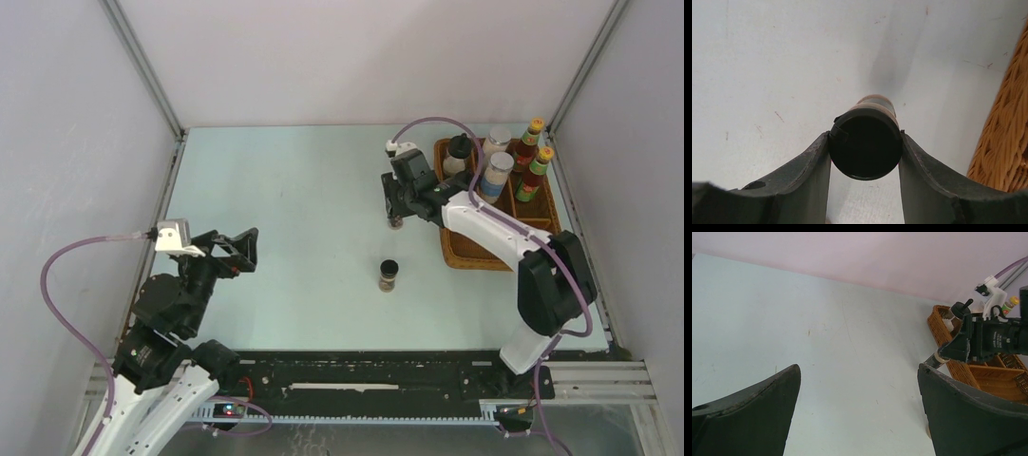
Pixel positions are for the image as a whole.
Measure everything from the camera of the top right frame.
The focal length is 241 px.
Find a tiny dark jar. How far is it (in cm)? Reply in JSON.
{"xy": [866, 144], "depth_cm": 13.0}
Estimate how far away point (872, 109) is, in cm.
13.2
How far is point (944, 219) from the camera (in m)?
0.063
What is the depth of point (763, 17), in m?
0.258
